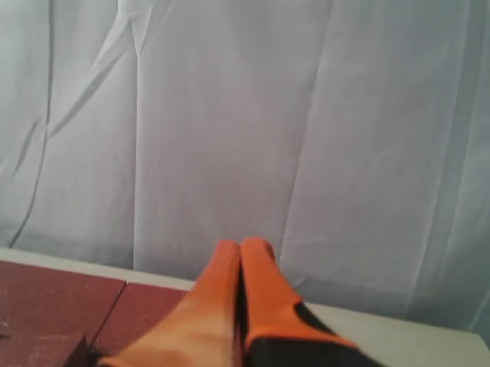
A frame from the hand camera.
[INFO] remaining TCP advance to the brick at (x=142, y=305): 0.29 metres
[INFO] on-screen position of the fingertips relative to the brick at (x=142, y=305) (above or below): Above
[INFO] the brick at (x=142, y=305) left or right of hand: Left
